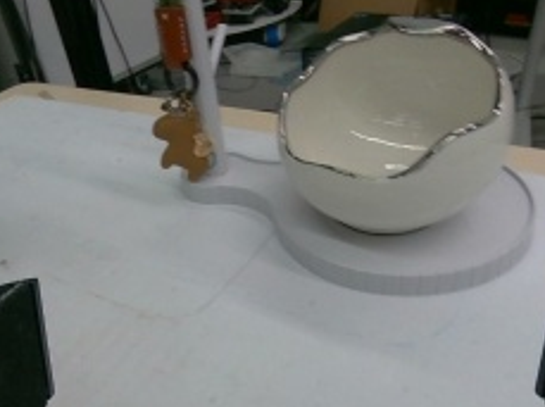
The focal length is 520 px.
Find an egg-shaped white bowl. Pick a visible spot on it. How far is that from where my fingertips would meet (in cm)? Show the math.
Where the fingertips would meet: pixel (278, 307), depth ≈ 11.2 cm
Egg-shaped white bowl: pixel (396, 110), depth ≈ 34.4 cm
Ahead = object depth - fingertip depth = 34.4 - 11.2 = 23.2 cm
Right of the fingertips ≈ 9.7 cm
Down from the fingertips ≈ -11.8 cm
Total distance = sqrt(ahead^2 + right^2 + down^2) = sqrt(23.2^2 + 9.7^2 + (-11.8)^2) = 27.8 cm
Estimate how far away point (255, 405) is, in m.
0.25
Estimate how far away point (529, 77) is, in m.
1.59
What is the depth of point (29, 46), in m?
1.37
